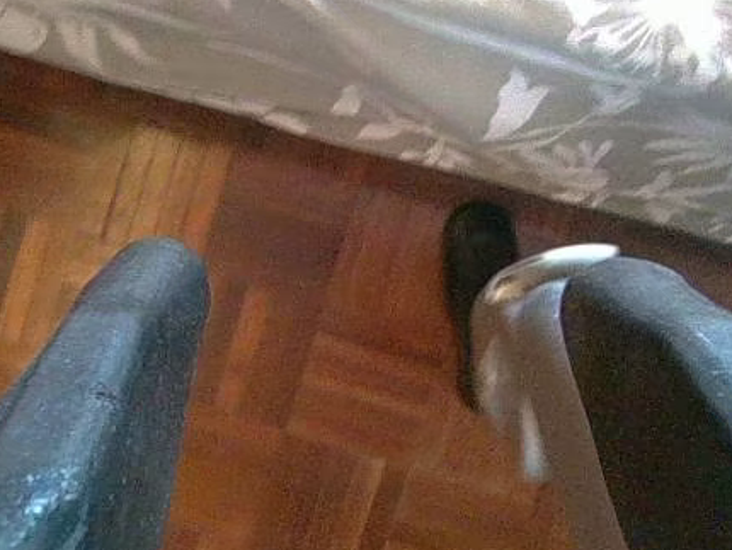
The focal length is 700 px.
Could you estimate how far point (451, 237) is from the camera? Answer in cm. Close to 65.5cm.
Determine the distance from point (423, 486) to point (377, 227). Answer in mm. approx 264mm
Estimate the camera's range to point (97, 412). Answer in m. That's 0.060m.
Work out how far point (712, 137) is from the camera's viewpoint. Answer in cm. Point (712, 137) sits about 32.4cm away.
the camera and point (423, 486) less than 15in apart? no
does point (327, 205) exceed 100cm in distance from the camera no
